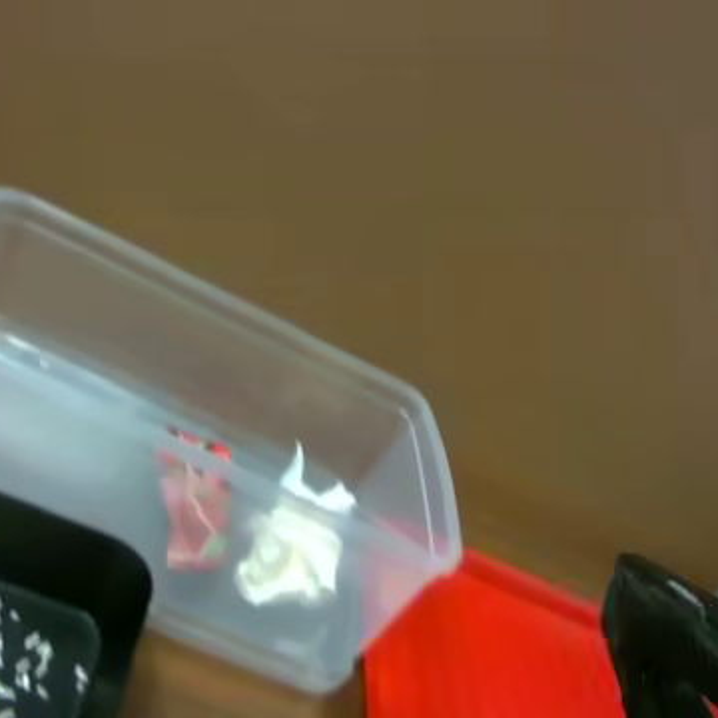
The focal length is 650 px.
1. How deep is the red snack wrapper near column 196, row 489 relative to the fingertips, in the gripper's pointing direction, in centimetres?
15.1 cm.
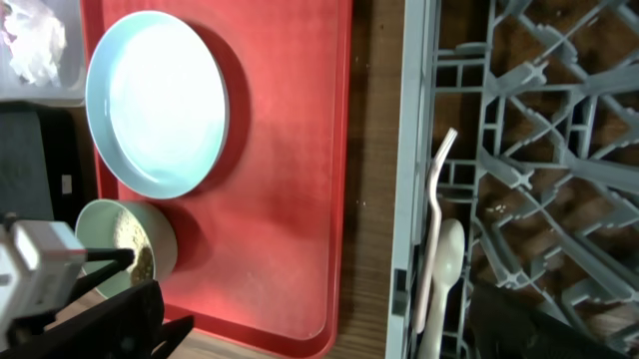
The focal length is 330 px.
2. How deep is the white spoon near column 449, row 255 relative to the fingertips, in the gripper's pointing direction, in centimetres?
11.7 cm.
